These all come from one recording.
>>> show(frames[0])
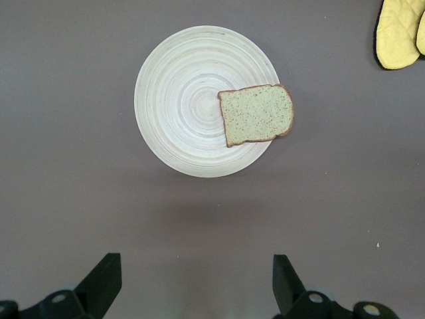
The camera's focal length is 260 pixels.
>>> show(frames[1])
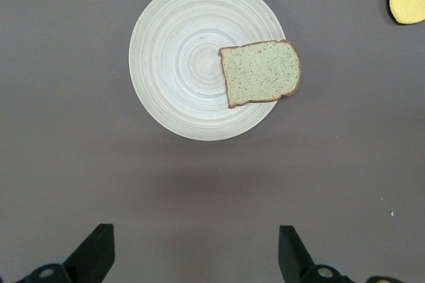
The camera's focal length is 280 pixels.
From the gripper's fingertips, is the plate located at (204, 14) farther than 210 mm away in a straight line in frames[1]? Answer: Yes
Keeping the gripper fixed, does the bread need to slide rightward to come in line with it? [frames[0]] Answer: No
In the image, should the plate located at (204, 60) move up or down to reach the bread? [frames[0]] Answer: down
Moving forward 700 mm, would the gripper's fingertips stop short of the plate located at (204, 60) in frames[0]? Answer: No
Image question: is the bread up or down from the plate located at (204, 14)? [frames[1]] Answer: down
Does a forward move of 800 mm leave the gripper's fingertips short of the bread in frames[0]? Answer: No
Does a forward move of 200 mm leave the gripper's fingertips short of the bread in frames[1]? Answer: Yes
